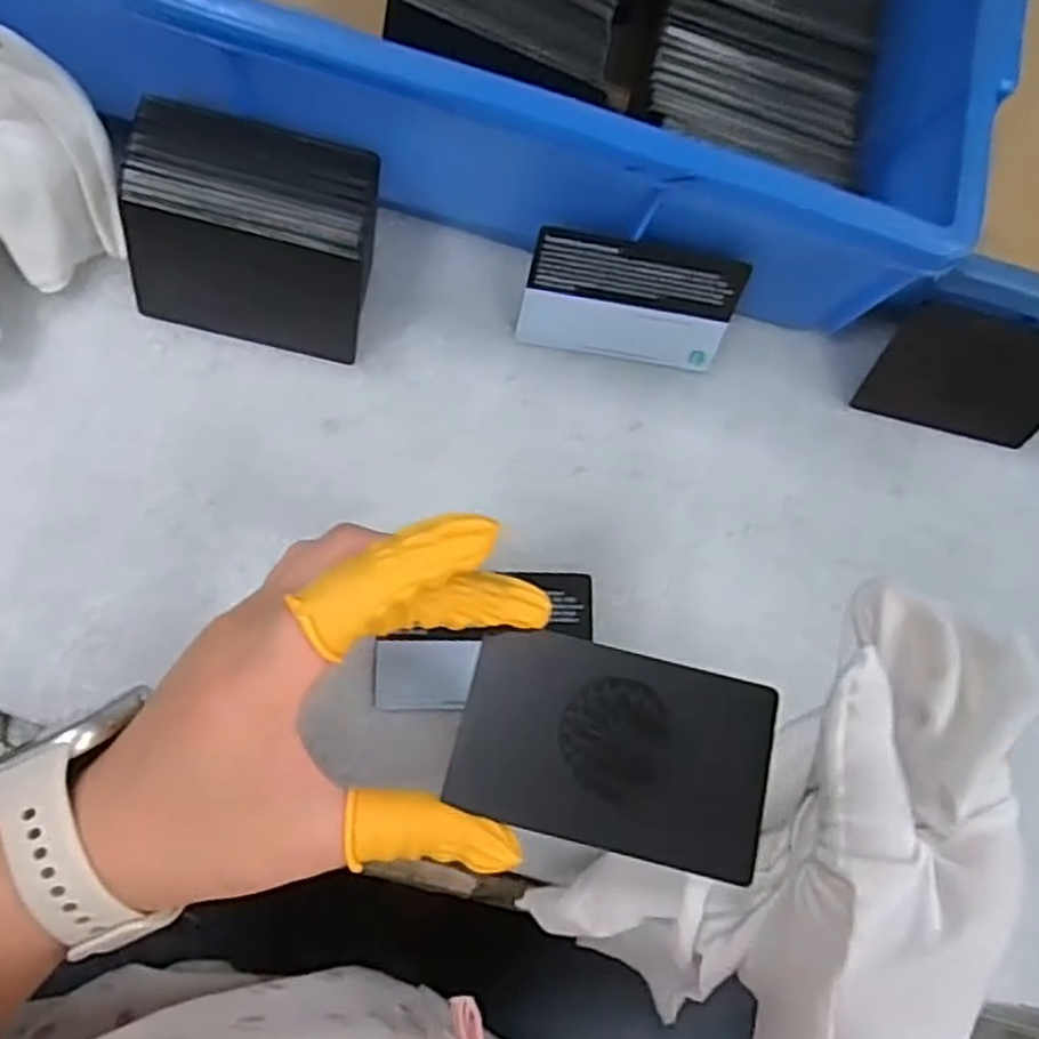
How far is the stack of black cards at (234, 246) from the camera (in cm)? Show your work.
Edges: (118, 198), (371, 260)
Actual size: about 9.8 cm
Apparent size = sqrt((371 - 118)^2 + (260 - 198)^2) = 260 px
Focal length: about 830 px
Depth = focal length * actual size / apparent size = 830 * 9.8 / 260 = 31.3 cm
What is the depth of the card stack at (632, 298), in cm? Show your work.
Edges: (526, 280), (733, 315)
Actual size: about 8.6 cm
Apparent size = sqrt((733 - 526)^2 + (315 - 280)^2) = 210 px
Depth = focal length * actual size / apparent size = 830 * 8.6 / 210 = 34.0 cm
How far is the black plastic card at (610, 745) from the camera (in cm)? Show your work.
Edges: (461, 715), (767, 791)
Actual size: about 8.7 cm
Apparent size = sqrt((767 - 461)^2 + (791 - 715)^2) = 315 px
Depth = focal length * actual size / apparent size = 830 * 8.7 / 315 = 22.9 cm
